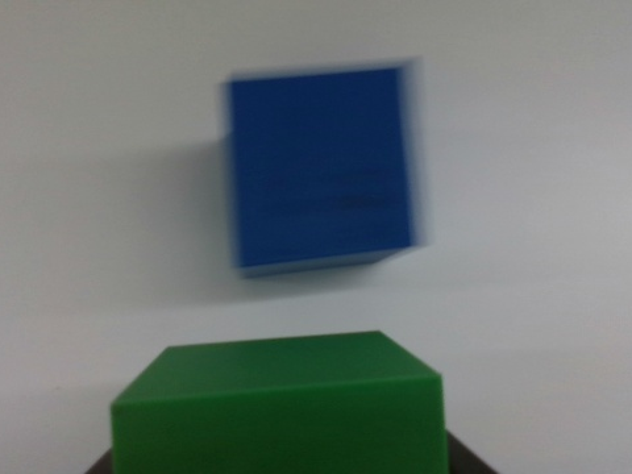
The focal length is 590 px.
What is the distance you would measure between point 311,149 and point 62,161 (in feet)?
0.327

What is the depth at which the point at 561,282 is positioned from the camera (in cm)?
19.8

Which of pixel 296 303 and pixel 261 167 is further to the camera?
pixel 296 303

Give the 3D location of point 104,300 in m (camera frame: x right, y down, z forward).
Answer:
(-0.070, 0.021, 0.200)

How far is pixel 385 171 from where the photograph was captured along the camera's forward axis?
0.143 metres

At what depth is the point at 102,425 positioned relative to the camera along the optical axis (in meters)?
0.201

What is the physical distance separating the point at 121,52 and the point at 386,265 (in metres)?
0.112

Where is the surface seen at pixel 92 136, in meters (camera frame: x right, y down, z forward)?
(-0.074, -0.033, 0.199)

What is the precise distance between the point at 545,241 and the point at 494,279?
2.1 centimetres

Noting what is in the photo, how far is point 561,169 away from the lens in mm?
198

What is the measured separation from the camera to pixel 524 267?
0.198 metres

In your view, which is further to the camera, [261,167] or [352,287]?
[352,287]

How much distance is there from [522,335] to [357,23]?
0.118 m

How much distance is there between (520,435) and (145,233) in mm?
143

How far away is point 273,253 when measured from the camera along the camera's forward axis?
0.476 feet

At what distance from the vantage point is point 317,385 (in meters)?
0.084

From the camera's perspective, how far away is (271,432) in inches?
3.29

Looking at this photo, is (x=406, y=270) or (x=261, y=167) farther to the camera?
(x=406, y=270)

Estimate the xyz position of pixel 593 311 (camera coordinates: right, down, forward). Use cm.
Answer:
(9.2, 2.5, 19.8)

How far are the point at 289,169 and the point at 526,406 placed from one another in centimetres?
12.0

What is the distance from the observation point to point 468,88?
0.198m
